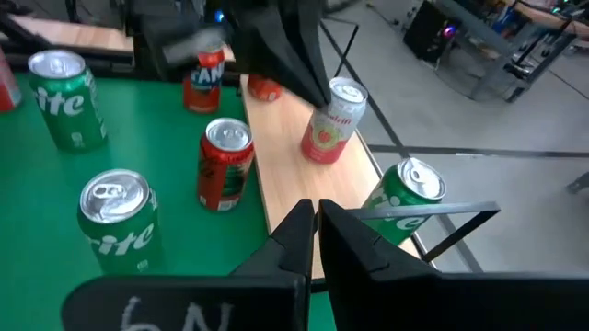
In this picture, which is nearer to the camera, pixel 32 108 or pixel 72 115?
pixel 72 115

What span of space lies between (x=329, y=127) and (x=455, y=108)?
8.963 ft

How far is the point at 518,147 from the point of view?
2500 millimetres

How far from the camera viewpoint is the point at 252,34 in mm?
205

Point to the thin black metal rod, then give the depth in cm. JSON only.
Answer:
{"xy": [460, 210], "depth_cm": 28.0}

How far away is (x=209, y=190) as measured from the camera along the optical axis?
0.379 metres

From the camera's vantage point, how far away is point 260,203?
1.446 ft

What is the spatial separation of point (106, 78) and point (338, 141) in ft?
1.416

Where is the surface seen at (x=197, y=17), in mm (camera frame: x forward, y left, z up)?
(191, 61, 93)

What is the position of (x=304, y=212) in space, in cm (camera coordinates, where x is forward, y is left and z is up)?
(9.2, -0.3, -1.5)

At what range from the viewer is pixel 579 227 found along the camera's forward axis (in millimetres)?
1970

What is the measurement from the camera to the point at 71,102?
0.358 meters

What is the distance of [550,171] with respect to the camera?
2.363 meters

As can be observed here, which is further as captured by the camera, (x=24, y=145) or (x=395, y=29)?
(x=395, y=29)

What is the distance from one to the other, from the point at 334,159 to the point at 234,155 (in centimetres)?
17.4

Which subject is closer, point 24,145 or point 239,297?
point 239,297

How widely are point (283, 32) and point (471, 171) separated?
7.440ft

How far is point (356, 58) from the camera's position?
2.907 metres
